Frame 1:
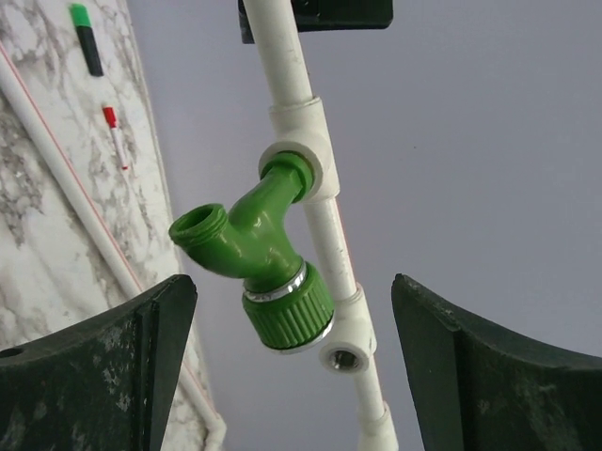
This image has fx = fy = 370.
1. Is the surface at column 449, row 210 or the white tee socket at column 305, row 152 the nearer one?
The white tee socket at column 305, row 152
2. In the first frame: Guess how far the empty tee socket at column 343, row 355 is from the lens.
Around 282 millimetres
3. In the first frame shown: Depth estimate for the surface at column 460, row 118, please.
Around 621 millimetres
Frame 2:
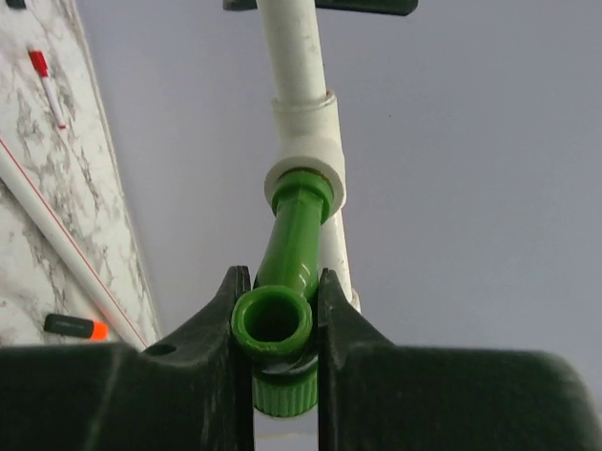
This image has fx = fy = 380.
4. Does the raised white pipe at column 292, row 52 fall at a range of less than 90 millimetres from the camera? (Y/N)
N
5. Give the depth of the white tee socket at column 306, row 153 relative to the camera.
Around 162 millimetres
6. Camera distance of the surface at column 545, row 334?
Around 684 millimetres
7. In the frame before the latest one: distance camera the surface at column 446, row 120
Around 627 millimetres
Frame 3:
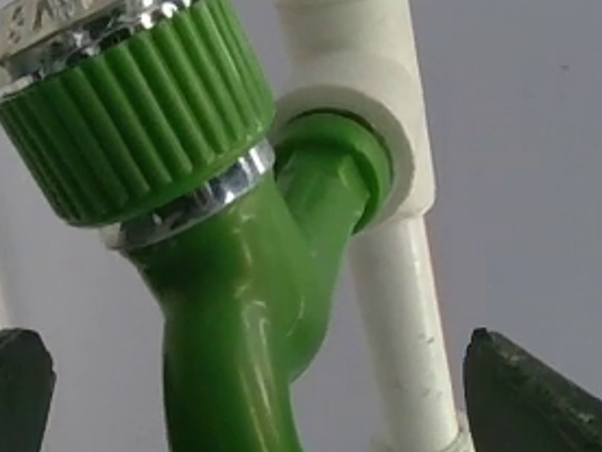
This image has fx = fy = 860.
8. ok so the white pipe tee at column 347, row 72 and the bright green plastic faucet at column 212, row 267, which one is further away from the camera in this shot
The white pipe tee
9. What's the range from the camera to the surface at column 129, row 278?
Around 738 millimetres
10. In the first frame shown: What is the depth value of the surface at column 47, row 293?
Around 458 millimetres
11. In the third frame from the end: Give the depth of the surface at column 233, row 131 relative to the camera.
Around 729 millimetres
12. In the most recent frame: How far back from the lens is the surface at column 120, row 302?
Around 742 millimetres
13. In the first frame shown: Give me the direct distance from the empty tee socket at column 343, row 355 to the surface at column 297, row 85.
Around 196 millimetres
